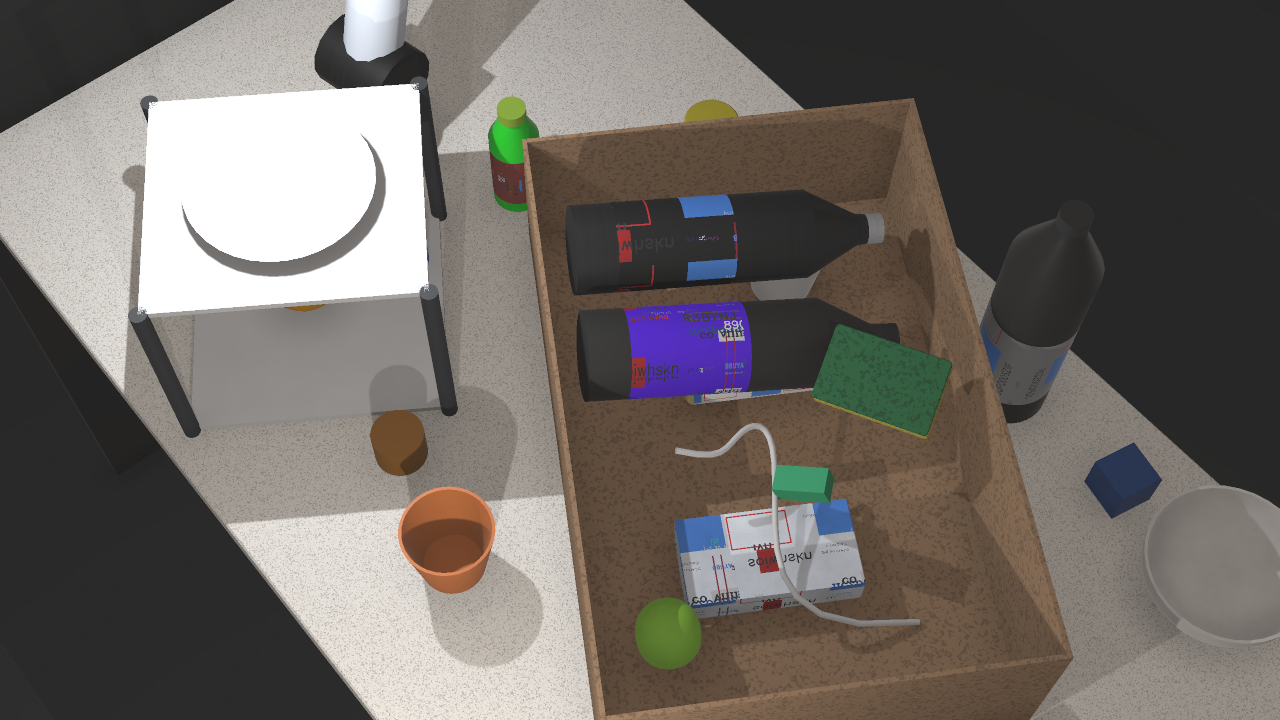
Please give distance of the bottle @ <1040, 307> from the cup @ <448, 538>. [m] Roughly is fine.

Around 0.6 m.

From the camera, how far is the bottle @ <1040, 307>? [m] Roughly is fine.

Looks like 1.5 m.

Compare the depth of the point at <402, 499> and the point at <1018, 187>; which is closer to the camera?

The point at <402, 499> sits closer.

